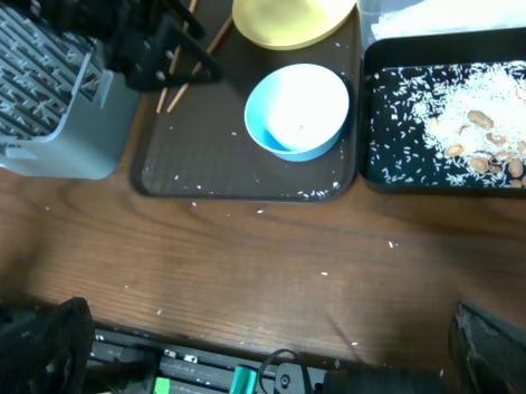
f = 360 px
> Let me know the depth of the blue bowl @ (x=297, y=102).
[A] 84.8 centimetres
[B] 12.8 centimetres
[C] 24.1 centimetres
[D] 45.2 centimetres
D
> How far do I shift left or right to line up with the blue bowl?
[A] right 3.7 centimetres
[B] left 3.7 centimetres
A
